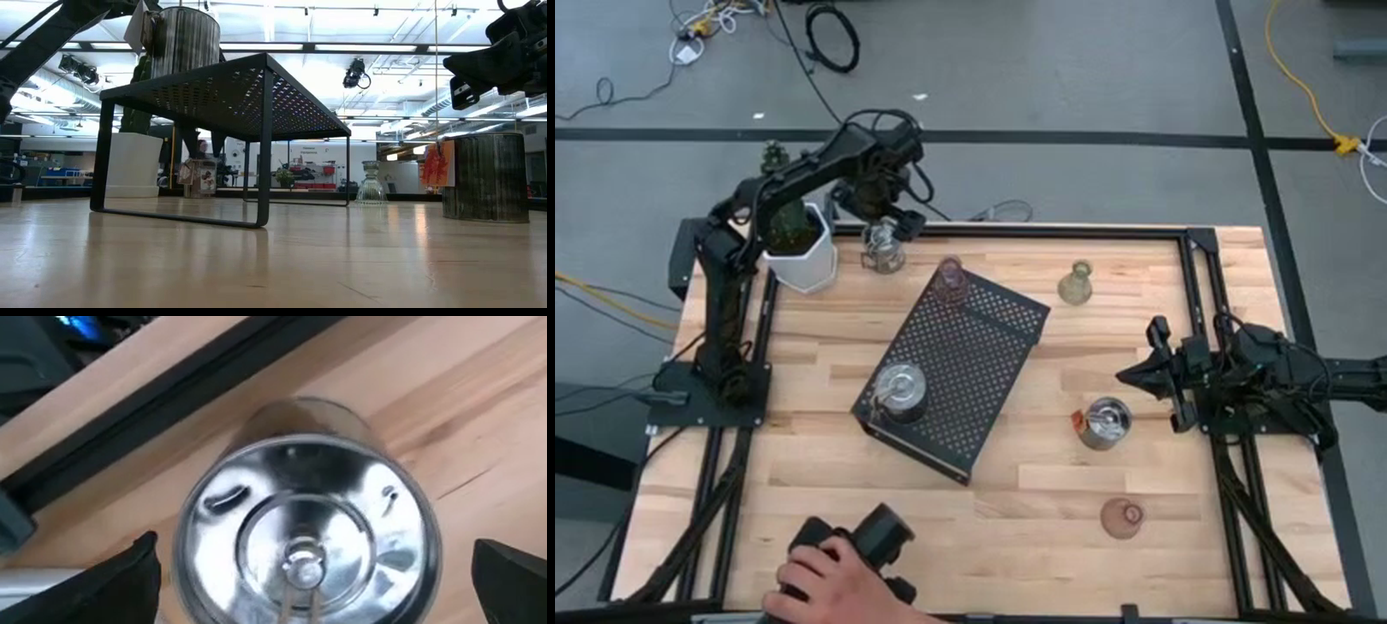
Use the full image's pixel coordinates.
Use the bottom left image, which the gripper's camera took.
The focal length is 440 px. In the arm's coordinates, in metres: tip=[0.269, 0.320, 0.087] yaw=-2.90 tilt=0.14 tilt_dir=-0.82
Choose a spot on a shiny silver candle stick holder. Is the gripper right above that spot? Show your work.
Shiny silver candle stick holder: at (306, 557)
Spot straight below the gripper: (322, 553)
Error right in the picture ≈ -0.004 m
Error up in the picture ≈ -0.001 m
Picture right, in the arm's axes = (cos(yaw), sin(yaw)) = (cos(-2.90), sin(-2.90)) = (-0.971, -0.239)
Picture up, in the arm's axes = (-sin(yaw), cos(yaw)) = (0.239, -0.971)
Move = error right × picture right + error up × picture up = -0.004 × (-0.971, -0.239) + (-0.001) × (0.239, -0.971) = (0.004, 0.002) m
Target = tip + move = (0.269, 0.320) + (0.004, 0.002) = (0.273, 0.322) m
Length of the move = √(0.004² + 0.002²) = 0.004 m
Lined up (within 0.02 m)? 0.004 < 0.02, so yes
